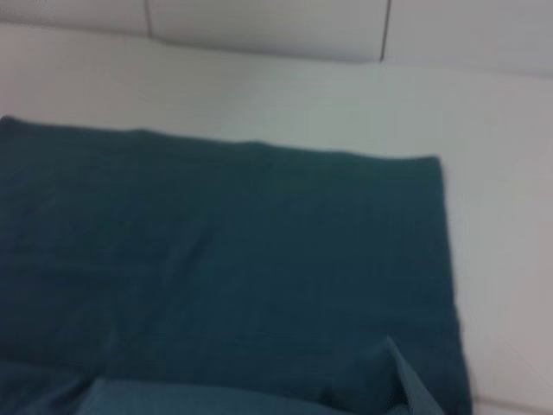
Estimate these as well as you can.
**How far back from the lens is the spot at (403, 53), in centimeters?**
Approximately 77.5 cm.

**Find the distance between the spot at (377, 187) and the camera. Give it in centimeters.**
Approximately 53.1 cm.

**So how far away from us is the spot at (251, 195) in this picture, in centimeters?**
Approximately 52.1 cm.

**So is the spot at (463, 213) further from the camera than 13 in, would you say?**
Yes.

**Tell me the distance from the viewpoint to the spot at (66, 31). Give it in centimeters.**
Approximately 87.4 cm.

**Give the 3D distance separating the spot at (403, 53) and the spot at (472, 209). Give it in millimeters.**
Approximately 355 mm.

